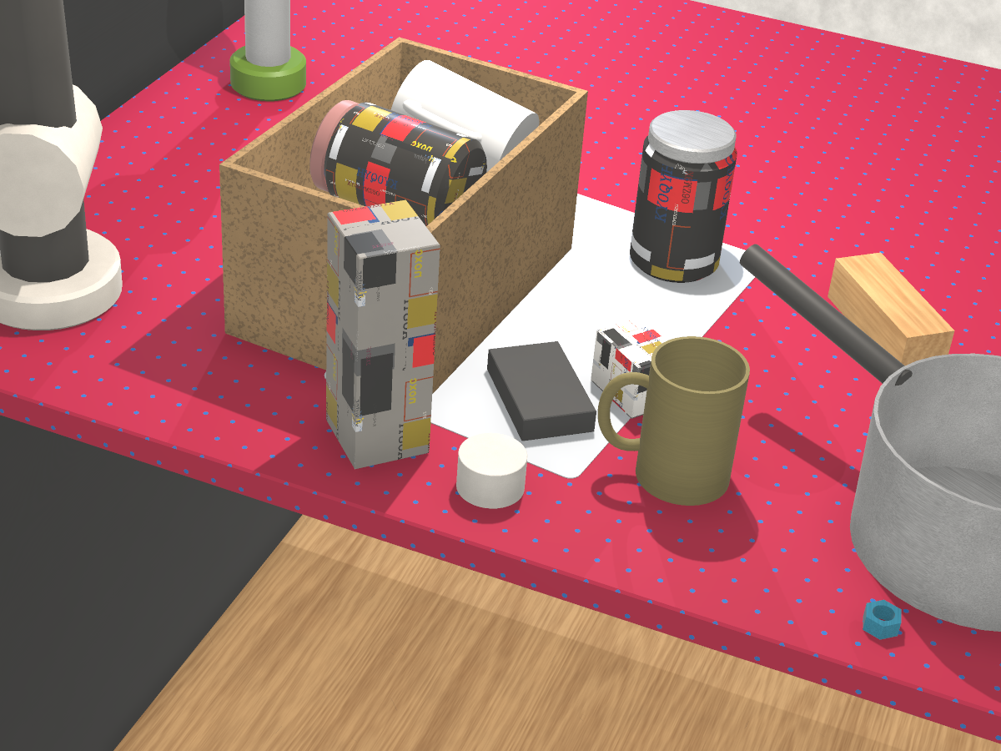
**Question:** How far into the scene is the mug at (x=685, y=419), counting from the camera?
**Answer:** 133 cm

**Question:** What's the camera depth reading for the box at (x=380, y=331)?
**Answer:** 132 cm

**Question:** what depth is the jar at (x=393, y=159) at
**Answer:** 145 cm

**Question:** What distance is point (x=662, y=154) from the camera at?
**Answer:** 158 cm

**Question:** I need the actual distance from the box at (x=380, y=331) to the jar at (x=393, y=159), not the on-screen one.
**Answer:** 20 cm

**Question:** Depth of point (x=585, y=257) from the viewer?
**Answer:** 167 cm

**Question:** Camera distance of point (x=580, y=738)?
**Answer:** 237 cm

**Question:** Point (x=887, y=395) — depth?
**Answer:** 135 cm

